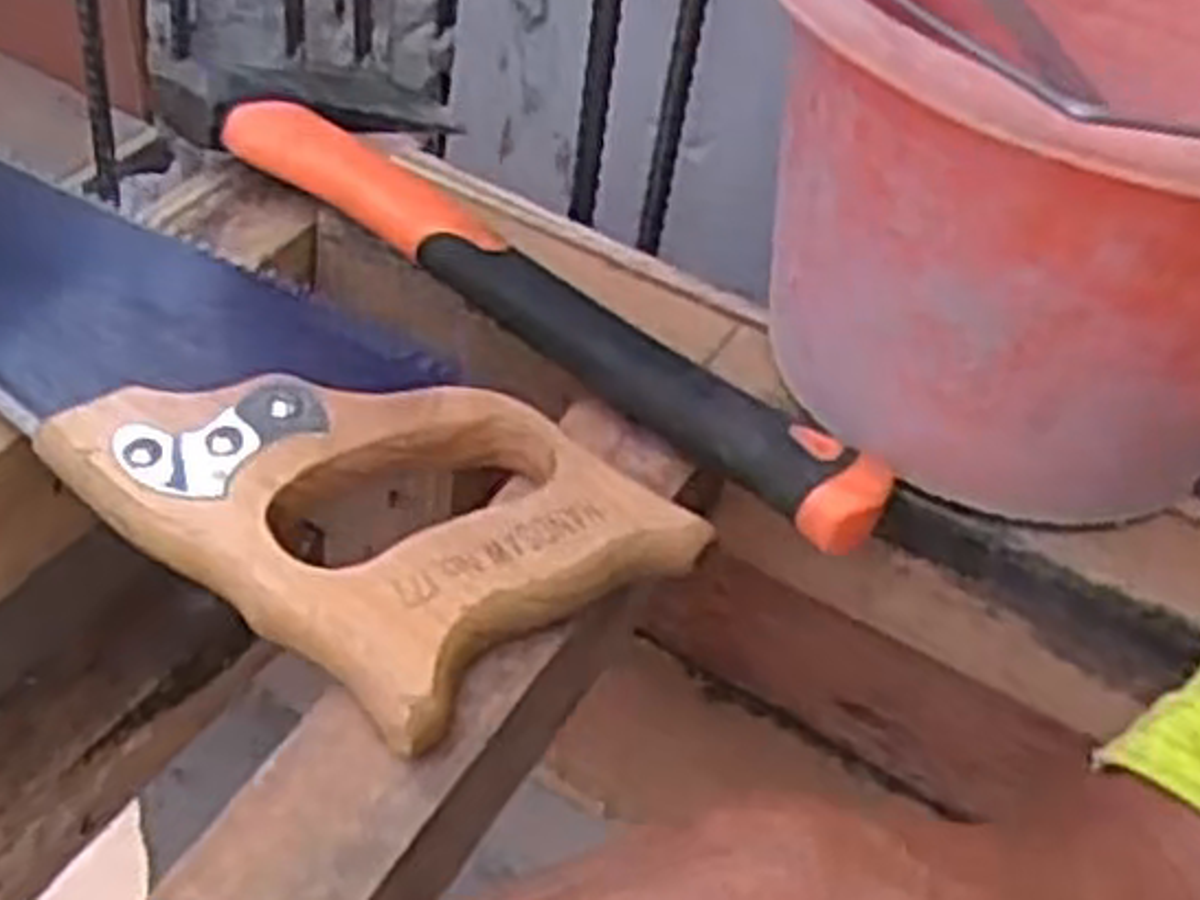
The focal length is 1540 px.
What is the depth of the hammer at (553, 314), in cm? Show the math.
Edge pixels: (171, 64), (878, 522)
Physical size across the line of sight ≈ 32.1 cm
Size in the image = √((878 - 171)² + (522 - 64)²) = 842 px
Depth = focal length × physical size / size in the image = 1540 × 32.1 / 842 = 58.7 cm
